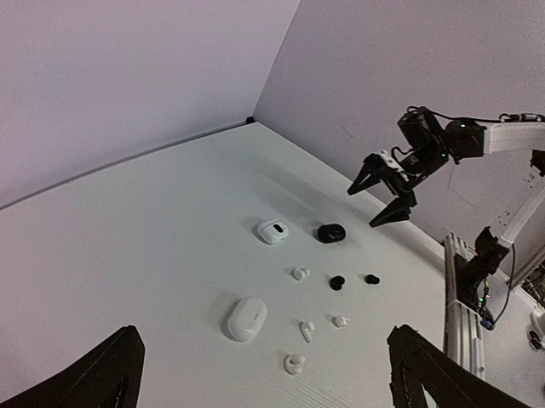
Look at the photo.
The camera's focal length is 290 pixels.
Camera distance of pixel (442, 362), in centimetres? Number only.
6.2
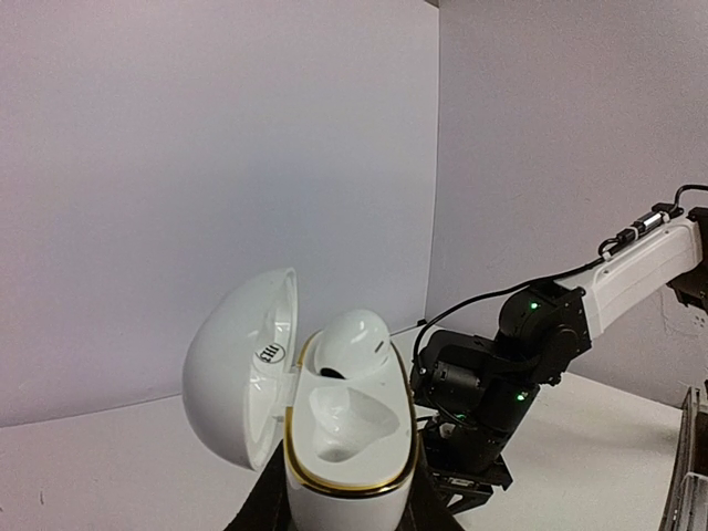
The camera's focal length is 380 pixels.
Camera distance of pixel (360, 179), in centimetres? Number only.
82.5
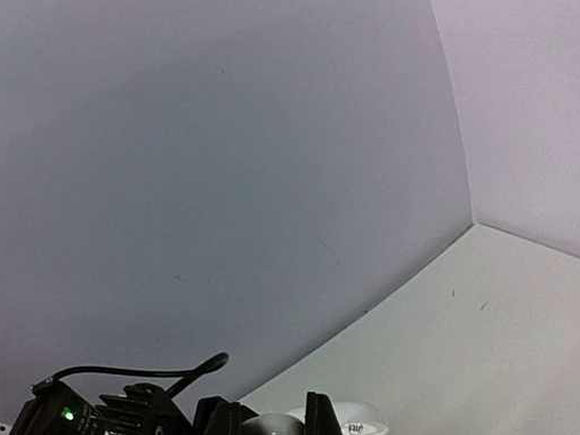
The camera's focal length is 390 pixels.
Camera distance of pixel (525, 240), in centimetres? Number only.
66.0
